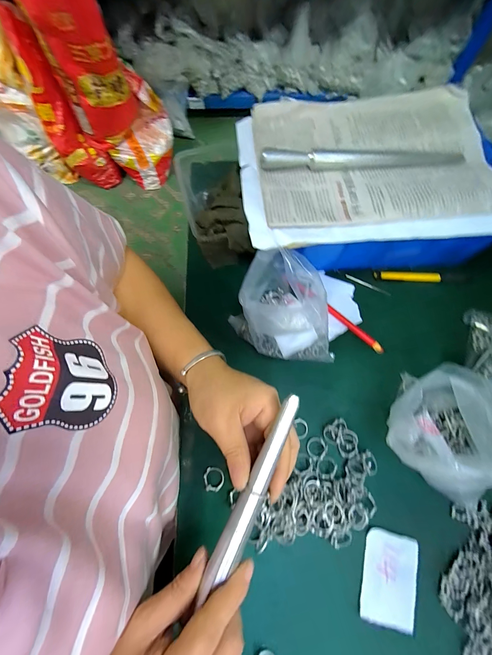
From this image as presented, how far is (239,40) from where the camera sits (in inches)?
51.12

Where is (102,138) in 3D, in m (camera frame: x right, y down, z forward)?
(-0.717, -0.949, 1.297)

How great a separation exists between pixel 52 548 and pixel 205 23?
1.942 meters

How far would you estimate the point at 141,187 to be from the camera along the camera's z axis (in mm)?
1404

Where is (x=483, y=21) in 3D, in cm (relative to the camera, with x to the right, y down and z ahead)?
(99.4, -128.5, 108.8)

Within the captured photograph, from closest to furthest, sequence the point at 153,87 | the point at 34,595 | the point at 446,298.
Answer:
1. the point at 34,595
2. the point at 446,298
3. the point at 153,87

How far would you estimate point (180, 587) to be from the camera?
19.4 centimetres

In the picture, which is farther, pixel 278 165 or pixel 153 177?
pixel 153 177

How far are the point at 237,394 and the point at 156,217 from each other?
138.6 centimetres

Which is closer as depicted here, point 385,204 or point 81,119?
point 385,204

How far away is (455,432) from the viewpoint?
0.268 metres

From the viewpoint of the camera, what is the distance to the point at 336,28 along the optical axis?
3.789 feet

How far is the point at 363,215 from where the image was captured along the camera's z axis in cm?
28.9

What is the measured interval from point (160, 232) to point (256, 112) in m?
1.098

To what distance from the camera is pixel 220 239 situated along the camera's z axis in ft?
1.087

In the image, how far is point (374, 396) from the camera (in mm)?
317

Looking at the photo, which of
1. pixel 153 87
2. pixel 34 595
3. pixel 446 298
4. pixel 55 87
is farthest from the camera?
pixel 153 87

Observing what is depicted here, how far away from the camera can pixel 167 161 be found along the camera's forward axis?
4.412 feet

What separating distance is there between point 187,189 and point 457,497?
21.57 inches

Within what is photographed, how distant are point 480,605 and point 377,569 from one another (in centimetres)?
9.5

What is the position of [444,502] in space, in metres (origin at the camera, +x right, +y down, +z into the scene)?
(0.213, 0.188, 0.279)

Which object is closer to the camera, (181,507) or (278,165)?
(181,507)

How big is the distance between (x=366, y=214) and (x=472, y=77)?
1.703m
